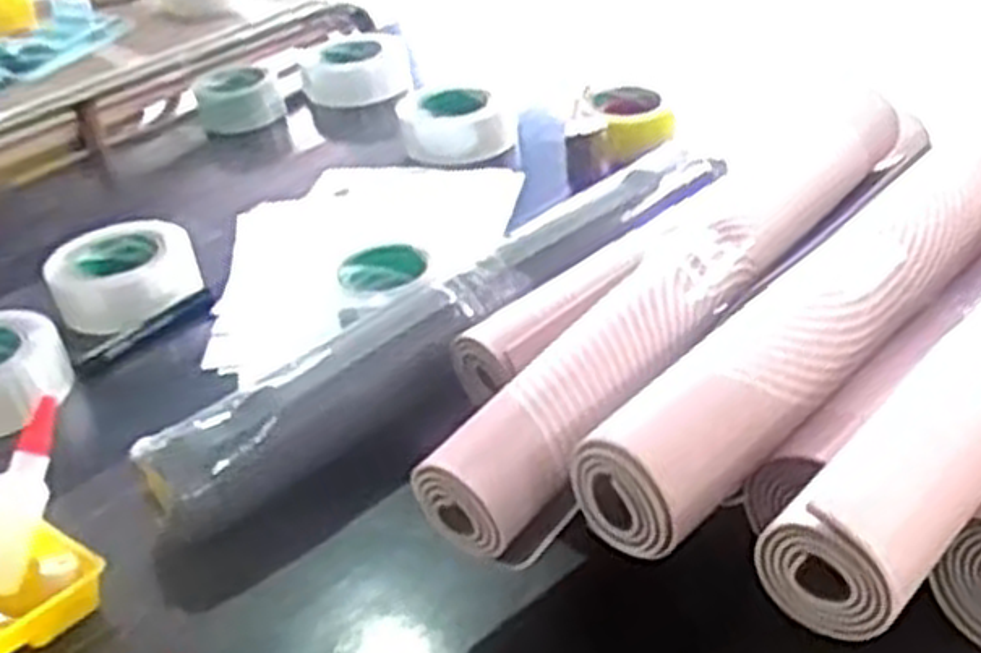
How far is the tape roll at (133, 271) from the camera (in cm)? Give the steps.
Edges: (54, 304), (192, 244)
Physical size ≈ 13.7 cm
Size in pixels = √((192 − 54)² + (304 − 244)²) = 150 px
Focal length ≈ 1180 px
Depth = focal length × physical size / size in pixels = 1180 × 13.7 / 150 = 107.8 cm
